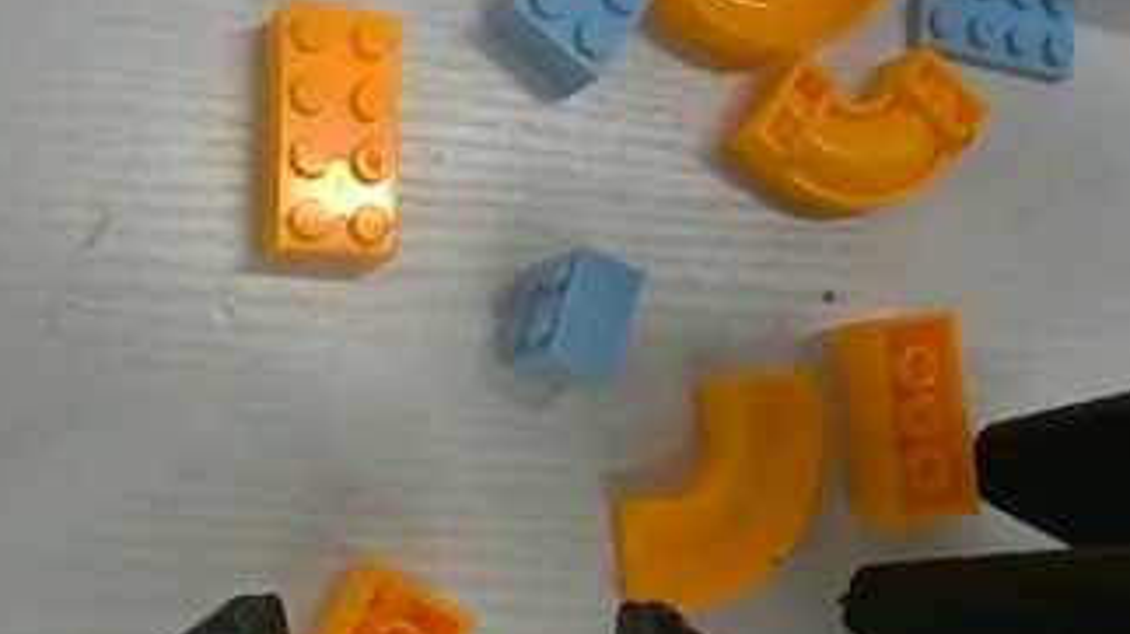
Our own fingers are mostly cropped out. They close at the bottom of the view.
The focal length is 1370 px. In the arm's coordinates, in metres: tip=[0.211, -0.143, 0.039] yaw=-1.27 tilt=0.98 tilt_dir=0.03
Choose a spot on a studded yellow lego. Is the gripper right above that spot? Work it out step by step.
Studded yellow lego: at (330, 57)
Where the gripper would land: (394, 614)
Offset right in the picture ≈ -0.010 m
Offset up in the picture ≈ 0.070 m
Picture right, in the arm's axes = (cos(yaw), sin(yaw)) = (cos(-1.27), sin(-1.27)) = (0.296, -0.955)
Picture up, in the arm's axes = (-sin(yaw), cos(yaw)) = (0.955, 0.296)
Move = offset right · picture right + offset up · picture up = -0.010 · (0.296, -0.955) + 0.070 · (0.955, 0.296) = (0.064, 0.030) m
New position = tip + move = (0.211, -0.143) + (0.064, 0.030) = (0.275, -0.113) m
Length of the move = √(0.064² + 0.030²) = 0.071 m
Lined up (within 0.02 m)? 0.071 ≥ 0.02, so no
